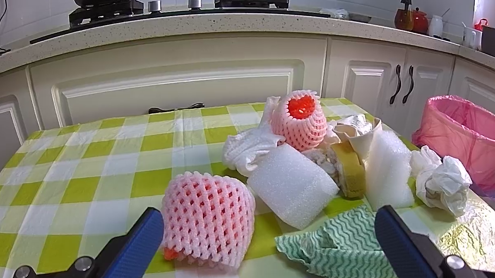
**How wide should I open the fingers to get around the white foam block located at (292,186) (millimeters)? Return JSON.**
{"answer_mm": 79}

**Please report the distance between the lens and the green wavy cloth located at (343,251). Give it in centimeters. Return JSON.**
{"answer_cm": 18.8}

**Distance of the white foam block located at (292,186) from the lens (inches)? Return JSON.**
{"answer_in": 9.2}

